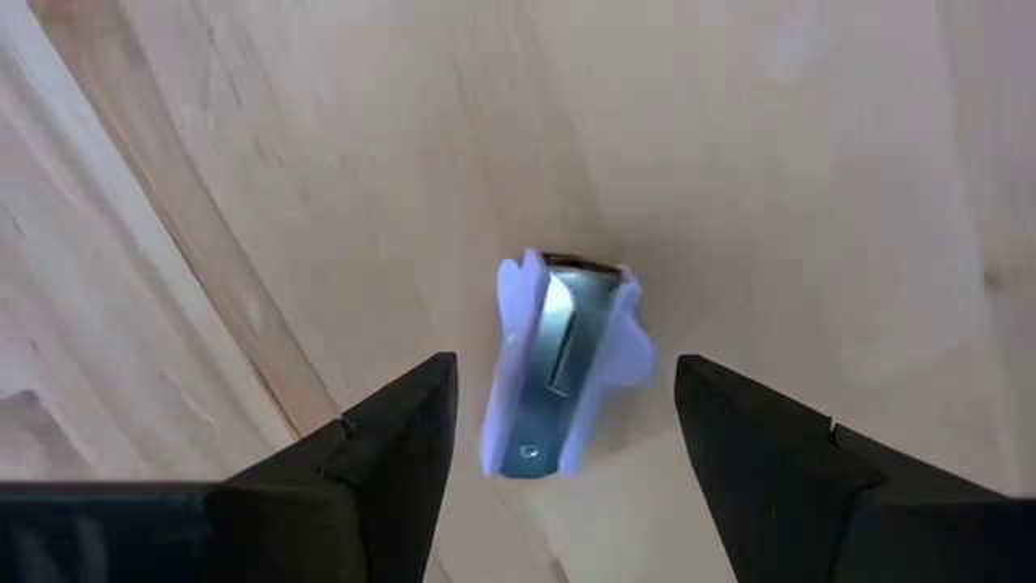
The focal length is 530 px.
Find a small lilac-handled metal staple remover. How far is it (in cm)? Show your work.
Pixel: (577, 353)
Edge pixels: (498, 361), (650, 376)
Size in pixels = √((650 - 498)² + (376 - 361)²) = 153 px
Real size ≈ 3.4 cm
Depth = focal length · real size / size in pixels = 530 · 3.4 / 153 = 11.8 cm
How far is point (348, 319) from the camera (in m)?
0.12
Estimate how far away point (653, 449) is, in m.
0.14
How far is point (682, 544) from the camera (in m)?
0.15
